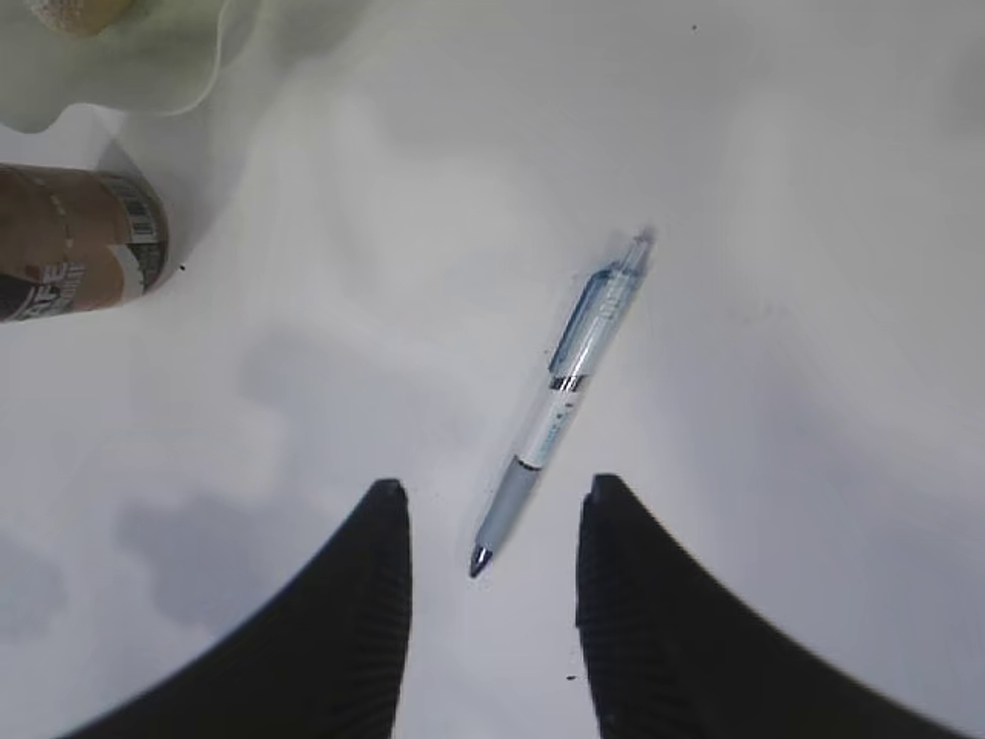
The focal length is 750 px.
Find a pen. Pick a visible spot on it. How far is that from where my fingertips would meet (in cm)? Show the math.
Where the fingertips would meet: pixel (487, 498), depth ≈ 12.1 cm
Pen: pixel (610, 288), depth ≈ 26.9 cm
Forward = object depth − fingertip depth = 26.9 − 12.1 = 14.8 cm
Right of the fingertips ≈ 4.2 cm
Down from the fingertips ≈ -4.4 cm
Distance = √(forward² + right² + down²) = √(14.8² + 4.2² + (-4.4)²) = 16.0 cm
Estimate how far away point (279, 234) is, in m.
0.32
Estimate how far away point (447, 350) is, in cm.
30.1
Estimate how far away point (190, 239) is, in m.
0.33
